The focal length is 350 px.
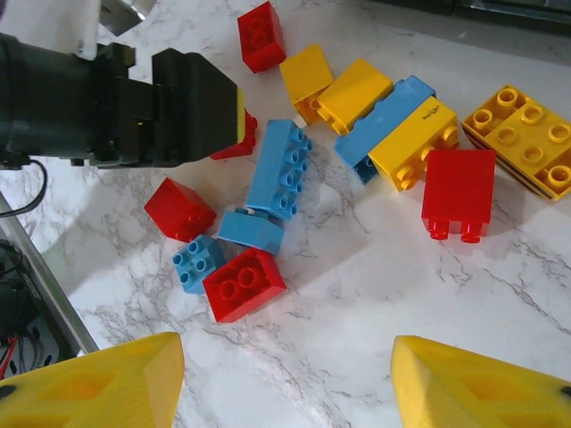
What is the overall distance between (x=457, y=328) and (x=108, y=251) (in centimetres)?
29.5

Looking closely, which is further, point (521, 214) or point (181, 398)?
point (181, 398)

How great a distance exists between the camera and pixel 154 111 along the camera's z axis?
7.28 inches

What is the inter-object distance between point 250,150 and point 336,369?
0.564 ft

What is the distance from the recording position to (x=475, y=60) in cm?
22.3

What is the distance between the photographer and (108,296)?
0.31 meters

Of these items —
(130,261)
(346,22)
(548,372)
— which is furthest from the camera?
(130,261)

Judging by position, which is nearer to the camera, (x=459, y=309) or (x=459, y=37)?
(x=459, y=309)

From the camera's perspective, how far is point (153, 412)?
0.248 feet

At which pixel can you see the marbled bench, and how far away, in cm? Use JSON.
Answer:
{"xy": [375, 294], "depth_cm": 21.2}

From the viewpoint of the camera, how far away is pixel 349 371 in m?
0.21

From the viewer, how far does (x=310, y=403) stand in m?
0.21

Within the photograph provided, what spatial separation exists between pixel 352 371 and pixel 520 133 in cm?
16.0

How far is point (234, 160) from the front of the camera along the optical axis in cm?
29.0

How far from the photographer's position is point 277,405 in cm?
22.0

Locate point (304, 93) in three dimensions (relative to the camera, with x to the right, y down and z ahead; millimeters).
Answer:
(13, -84, 237)

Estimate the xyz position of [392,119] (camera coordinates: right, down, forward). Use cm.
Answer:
(6.2, -5.6, 20.3)

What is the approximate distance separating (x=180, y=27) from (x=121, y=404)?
0.40 metres
